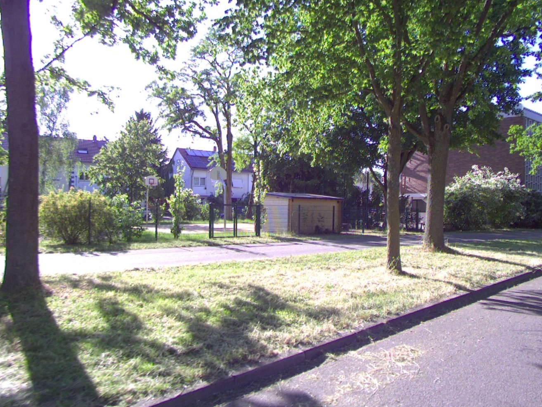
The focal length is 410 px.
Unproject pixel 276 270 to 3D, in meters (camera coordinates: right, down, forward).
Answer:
(0.12, 1.42, 9.10)

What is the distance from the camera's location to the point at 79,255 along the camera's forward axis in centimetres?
1084

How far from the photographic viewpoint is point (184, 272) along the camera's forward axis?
8201mm

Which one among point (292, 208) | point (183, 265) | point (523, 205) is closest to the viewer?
point (183, 265)

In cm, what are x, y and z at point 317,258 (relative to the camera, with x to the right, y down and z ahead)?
(127, 145, 1145)

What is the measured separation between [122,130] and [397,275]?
112 feet

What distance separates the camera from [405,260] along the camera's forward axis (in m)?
11.2

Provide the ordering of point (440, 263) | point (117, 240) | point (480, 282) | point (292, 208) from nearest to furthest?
1. point (480, 282)
2. point (440, 263)
3. point (117, 240)
4. point (292, 208)

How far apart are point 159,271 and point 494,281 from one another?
7.09m

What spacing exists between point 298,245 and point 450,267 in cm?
624

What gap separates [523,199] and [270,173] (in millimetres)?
21964

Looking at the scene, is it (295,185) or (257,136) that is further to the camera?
(257,136)

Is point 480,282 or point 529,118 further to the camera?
point 529,118

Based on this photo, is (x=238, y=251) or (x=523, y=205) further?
(x=523, y=205)

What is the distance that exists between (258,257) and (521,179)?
30.2 metres

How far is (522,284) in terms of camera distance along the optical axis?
30.1 ft

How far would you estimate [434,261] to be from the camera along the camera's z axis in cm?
1076

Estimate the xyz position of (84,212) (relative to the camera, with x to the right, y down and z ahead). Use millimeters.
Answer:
(-6655, 295, 14217)

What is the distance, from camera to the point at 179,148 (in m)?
60.6

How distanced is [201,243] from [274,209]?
7.75m

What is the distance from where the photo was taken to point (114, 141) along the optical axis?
38.1 meters

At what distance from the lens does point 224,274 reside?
26.8 feet

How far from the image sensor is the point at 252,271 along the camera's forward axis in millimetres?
8696
